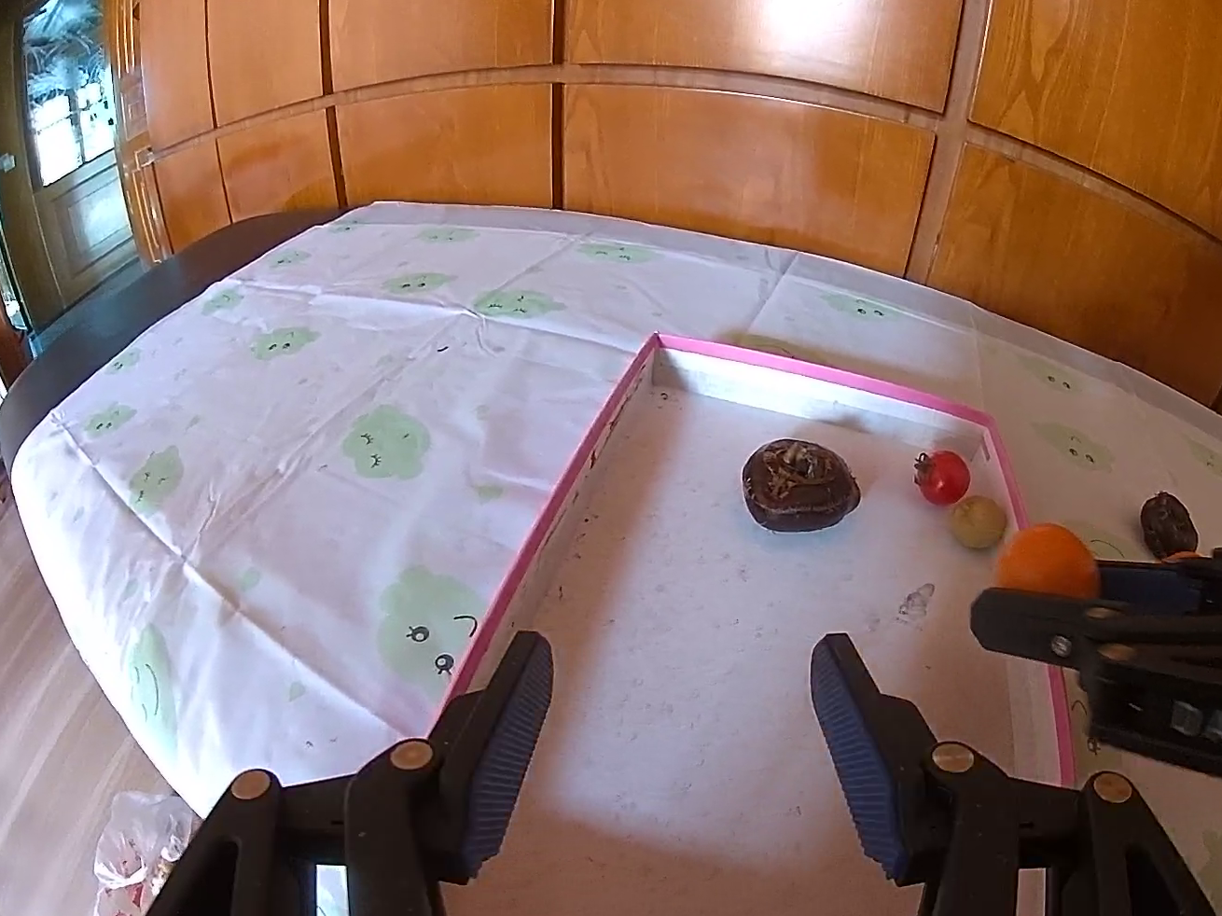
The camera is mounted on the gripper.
What's the dark wrinkled fruit near (795, 483)'s width? Round it.
=> 2 in
Pick the nearer of the tray near (681, 887) and the red fruit near (940, 475).
=> the tray
From this vantage point, how far off is the dark wrinkled fruit near (795, 483)? Round it.
=> 9 in
From this vantage point, how far off is the pale round fruit near (976, 520)? Round it.
=> 9 in
